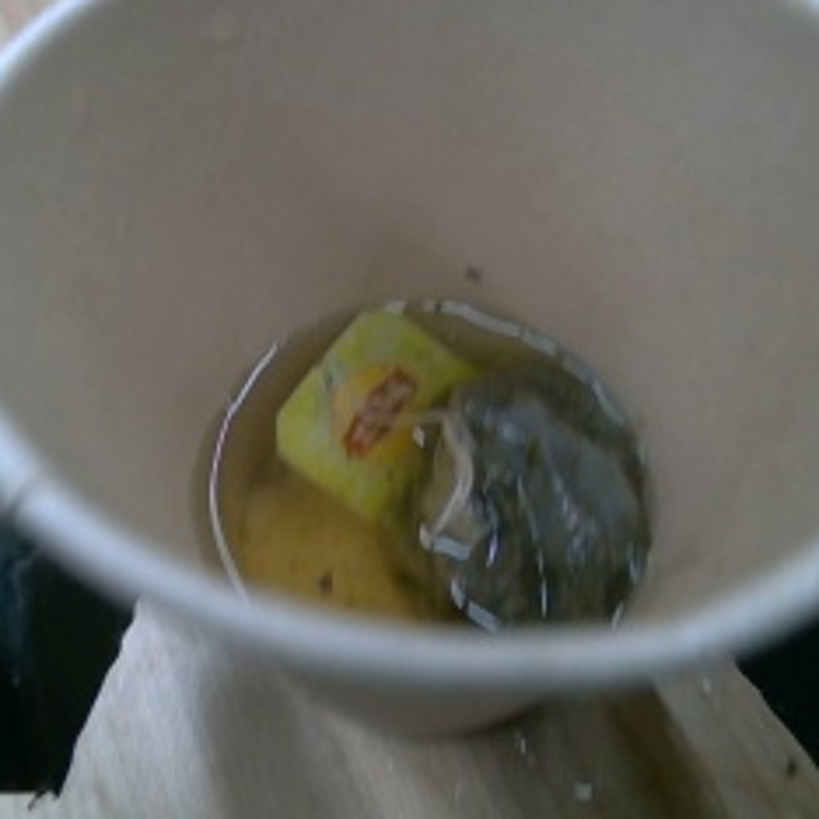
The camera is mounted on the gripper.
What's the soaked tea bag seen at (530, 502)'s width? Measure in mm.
27 mm
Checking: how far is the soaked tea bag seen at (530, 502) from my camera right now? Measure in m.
0.09 m
